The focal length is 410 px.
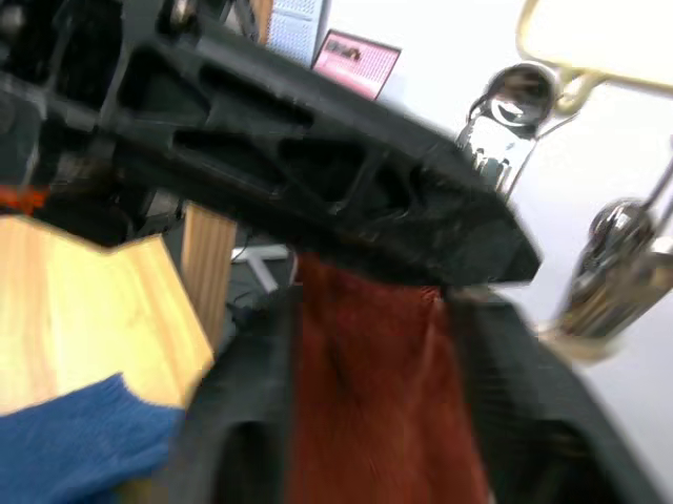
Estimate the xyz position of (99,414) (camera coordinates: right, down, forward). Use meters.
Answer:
(-0.153, 0.105, 0.263)

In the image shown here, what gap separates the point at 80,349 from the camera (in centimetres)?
31.7

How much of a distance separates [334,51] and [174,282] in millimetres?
976

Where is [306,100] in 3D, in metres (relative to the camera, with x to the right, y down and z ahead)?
(-0.005, -0.024, 0.066)

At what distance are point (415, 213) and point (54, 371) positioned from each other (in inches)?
12.71

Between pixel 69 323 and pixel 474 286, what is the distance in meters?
0.359

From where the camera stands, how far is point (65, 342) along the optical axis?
319 mm

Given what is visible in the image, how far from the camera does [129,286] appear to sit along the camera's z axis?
39.5cm

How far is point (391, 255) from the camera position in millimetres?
73

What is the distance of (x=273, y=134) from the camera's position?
0.222 feet

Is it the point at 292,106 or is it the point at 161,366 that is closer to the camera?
the point at 292,106

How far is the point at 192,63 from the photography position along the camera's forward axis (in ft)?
0.215

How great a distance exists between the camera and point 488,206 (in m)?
0.074

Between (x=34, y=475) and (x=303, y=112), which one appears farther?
(x=34, y=475)

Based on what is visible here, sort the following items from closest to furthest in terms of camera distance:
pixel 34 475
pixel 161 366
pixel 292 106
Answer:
pixel 292 106, pixel 34 475, pixel 161 366

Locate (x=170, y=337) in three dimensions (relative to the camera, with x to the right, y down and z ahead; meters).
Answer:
(-0.142, 0.074, 0.351)

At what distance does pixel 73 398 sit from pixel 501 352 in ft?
0.969

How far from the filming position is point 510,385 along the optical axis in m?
0.065

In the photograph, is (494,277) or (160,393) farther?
(160,393)

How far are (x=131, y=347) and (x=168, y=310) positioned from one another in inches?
2.11

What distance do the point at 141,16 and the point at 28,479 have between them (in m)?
0.266

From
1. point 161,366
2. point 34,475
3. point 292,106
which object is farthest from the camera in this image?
point 161,366

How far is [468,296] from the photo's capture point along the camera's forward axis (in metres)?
0.082
